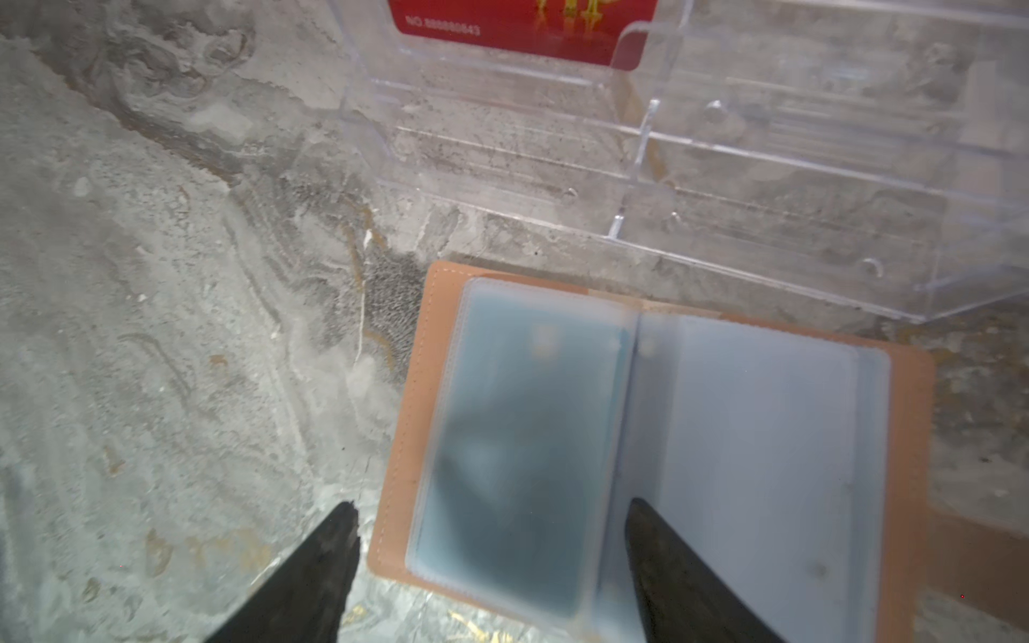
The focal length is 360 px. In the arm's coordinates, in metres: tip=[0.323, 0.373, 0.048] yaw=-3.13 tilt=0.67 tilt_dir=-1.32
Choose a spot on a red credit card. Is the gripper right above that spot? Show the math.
Red credit card: pixel (573, 30)
Going straight down, the gripper lands at: (507, 500)
Gap right in the picture ≈ 0.024 m
Gap up in the picture ≈ 0.135 m
Picture right, in the arm's axes = (cos(yaw), sin(yaw)) = (cos(-3.13), sin(-3.13)) = (-1.000, -0.012)
Picture up, in the arm's axes = (-sin(yaw), cos(yaw)) = (0.012, -1.000)
Move = gap right × picture right + gap up × picture up = 0.024 × (-1.000, -0.012) + 0.135 × (0.012, -1.000) = (-0.022, -0.135) m
Goal = tip + move = (0.323, 0.373) + (-0.022, -0.135) = (0.301, 0.238) m
Length of the move = √((-0.022)² + (-0.135)²) = 0.137 m
Lined up (within 0.02 m)? 0.137 ≥ 0.02, so no
